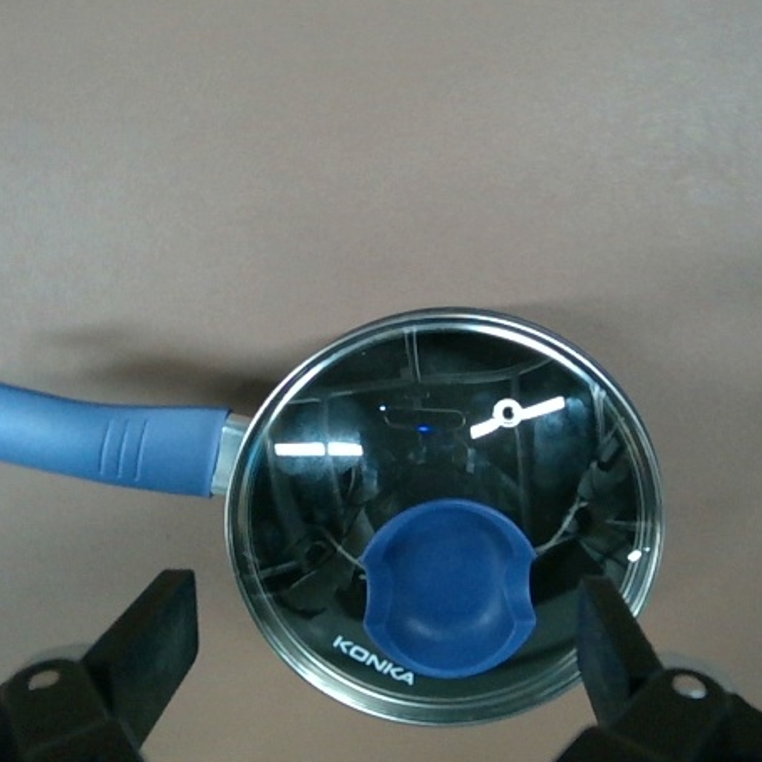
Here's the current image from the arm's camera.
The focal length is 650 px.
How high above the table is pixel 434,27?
Pixel 434,27 is 0 cm above the table.
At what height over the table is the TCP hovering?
The tool tip's height over the table is 17 cm.
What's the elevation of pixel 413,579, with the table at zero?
Measured up from the table, pixel 413,579 is at 13 cm.
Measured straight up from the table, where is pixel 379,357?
Pixel 379,357 is 8 cm above the table.
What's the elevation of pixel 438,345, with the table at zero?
Pixel 438,345 is 8 cm above the table.
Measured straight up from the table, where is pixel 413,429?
Measured up from the table, pixel 413,429 is at 7 cm.
